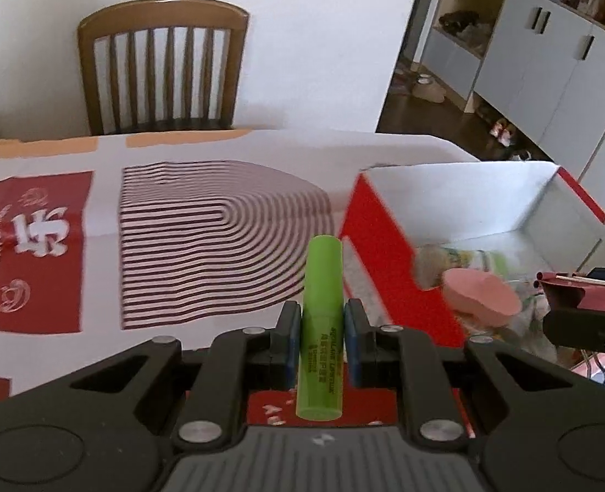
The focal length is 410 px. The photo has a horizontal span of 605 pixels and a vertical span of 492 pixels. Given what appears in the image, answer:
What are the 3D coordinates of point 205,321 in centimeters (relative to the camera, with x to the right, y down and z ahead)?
(-8.0, 6.3, 33.2)

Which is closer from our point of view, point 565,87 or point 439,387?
point 439,387

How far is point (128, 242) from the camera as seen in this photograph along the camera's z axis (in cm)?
37.1

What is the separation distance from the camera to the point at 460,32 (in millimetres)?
2474

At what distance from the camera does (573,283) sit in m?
0.167

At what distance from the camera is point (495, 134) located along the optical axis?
2.330m

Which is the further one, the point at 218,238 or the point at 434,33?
the point at 434,33

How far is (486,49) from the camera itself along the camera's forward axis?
2.260 metres

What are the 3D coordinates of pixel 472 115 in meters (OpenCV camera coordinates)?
(1.165, -0.882, 2.552)

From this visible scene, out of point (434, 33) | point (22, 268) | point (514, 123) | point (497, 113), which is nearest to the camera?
point (22, 268)

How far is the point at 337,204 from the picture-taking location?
0.449 m

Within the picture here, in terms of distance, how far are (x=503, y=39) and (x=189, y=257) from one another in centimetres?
249.1

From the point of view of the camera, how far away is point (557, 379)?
0.070 meters

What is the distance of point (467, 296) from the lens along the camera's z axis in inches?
12.67

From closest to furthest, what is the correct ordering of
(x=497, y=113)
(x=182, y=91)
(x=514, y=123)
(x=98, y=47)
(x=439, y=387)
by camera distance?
(x=439, y=387) → (x=98, y=47) → (x=182, y=91) → (x=514, y=123) → (x=497, y=113)

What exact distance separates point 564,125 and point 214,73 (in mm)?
1807

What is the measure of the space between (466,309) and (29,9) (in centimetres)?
116.0

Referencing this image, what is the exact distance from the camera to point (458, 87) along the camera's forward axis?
2555 millimetres

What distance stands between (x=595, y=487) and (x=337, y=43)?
4.209 ft

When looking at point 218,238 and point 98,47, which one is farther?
point 98,47

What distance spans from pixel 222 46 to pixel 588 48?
180.3 centimetres

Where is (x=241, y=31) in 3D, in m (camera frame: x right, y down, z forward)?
(-0.168, -0.564, 0.979)

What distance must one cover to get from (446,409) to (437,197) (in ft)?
1.136
